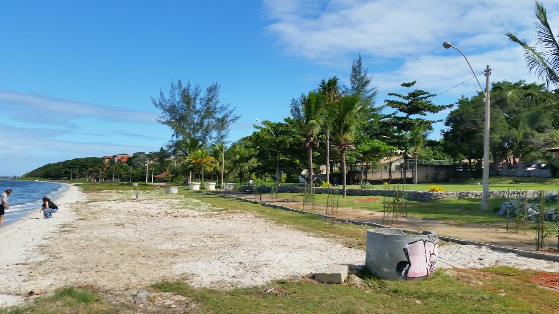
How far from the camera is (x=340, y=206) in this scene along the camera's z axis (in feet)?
75.0

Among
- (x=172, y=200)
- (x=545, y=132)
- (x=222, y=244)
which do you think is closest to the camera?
(x=222, y=244)

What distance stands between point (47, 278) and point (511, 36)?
58.0ft

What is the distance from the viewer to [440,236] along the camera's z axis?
12.1 metres

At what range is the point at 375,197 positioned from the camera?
2722 cm

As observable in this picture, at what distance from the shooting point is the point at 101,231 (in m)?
14.2

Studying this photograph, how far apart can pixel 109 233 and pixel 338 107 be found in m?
18.3

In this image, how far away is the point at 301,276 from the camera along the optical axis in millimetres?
7522

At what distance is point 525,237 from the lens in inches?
474

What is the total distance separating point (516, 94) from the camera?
16733mm

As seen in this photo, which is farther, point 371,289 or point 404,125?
point 404,125

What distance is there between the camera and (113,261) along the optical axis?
9.15 meters

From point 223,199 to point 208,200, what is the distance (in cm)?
127

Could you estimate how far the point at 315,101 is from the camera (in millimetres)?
30101

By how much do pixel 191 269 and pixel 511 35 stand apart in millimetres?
15665

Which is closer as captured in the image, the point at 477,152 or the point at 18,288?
the point at 18,288

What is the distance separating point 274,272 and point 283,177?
120ft

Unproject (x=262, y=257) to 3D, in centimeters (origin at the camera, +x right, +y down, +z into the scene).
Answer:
(-36, 217, 925)

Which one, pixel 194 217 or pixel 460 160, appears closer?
pixel 194 217

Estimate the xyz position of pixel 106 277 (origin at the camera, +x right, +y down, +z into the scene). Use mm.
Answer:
(-3038, 2133, 7724)

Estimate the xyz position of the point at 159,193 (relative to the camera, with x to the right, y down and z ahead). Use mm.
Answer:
(-11137, 3445, 40499)

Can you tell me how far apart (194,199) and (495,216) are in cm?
2067

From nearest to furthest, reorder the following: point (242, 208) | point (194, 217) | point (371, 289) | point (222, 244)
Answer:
1. point (371, 289)
2. point (222, 244)
3. point (194, 217)
4. point (242, 208)
